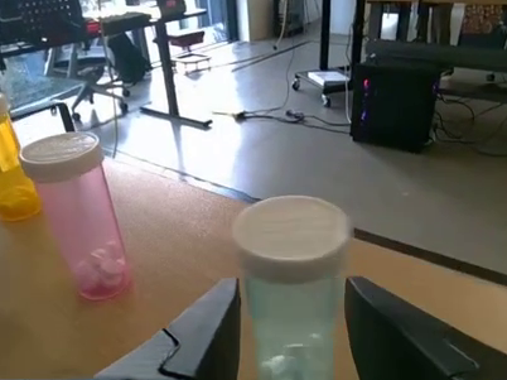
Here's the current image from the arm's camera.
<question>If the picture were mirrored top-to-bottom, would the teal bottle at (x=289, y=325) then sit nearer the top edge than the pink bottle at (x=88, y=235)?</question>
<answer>Yes</answer>
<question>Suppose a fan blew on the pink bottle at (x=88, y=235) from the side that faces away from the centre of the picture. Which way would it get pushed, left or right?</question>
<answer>Right</answer>
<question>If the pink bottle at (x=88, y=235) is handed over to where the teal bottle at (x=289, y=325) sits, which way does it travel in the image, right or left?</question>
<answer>Right</answer>
